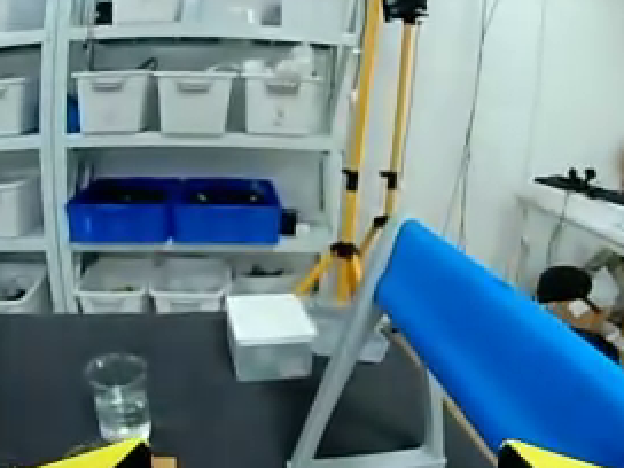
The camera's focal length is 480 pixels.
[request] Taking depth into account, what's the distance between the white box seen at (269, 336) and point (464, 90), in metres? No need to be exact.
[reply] 2.3
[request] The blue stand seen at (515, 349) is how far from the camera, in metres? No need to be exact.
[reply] 0.2
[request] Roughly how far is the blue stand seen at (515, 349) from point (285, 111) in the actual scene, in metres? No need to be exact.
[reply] 1.7
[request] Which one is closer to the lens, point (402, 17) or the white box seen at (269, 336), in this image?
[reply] white box seen at (269, 336)
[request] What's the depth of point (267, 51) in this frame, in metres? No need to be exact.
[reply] 2.1
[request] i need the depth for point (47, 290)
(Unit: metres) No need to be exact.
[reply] 1.9
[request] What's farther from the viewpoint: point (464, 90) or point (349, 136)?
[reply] point (464, 90)
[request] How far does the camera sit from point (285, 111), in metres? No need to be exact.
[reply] 1.8
